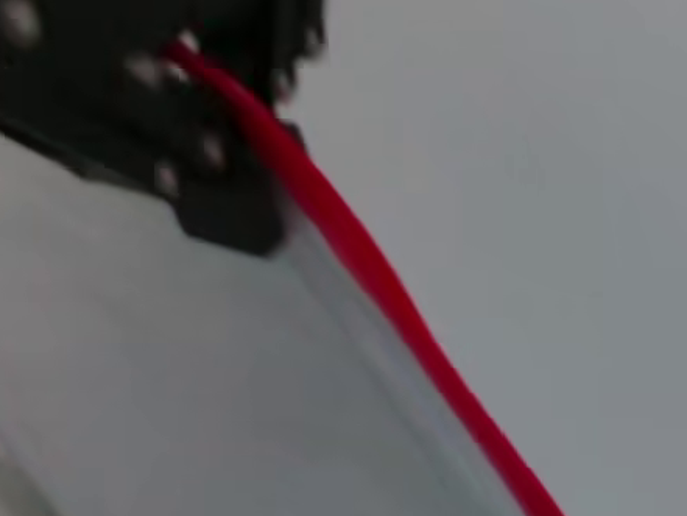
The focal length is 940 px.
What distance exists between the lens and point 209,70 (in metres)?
0.119

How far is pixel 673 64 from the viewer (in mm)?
325

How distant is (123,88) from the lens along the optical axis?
0.105m

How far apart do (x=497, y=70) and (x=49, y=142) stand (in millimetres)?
265

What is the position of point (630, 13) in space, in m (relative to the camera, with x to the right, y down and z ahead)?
(0.103, -0.088, 0.332)

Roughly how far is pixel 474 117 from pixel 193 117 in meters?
0.243

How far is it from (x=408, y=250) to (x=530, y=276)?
46 millimetres

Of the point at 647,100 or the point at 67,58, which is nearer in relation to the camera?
the point at 67,58

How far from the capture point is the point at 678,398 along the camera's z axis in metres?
0.311

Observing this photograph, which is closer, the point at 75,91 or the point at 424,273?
the point at 75,91

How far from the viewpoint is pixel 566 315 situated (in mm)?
329

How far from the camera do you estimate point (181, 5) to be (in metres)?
0.106

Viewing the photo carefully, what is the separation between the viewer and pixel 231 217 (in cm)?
13.0

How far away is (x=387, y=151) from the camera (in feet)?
1.169

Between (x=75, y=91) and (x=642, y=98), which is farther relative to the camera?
(x=642, y=98)

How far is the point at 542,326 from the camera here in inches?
13.03

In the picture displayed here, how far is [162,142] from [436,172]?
0.243m

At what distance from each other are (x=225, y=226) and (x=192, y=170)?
0.047ft

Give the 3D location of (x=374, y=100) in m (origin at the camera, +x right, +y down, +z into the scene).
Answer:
(0.012, -0.060, 0.360)

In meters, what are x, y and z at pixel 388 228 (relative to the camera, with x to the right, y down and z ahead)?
(0.017, -0.011, 0.353)
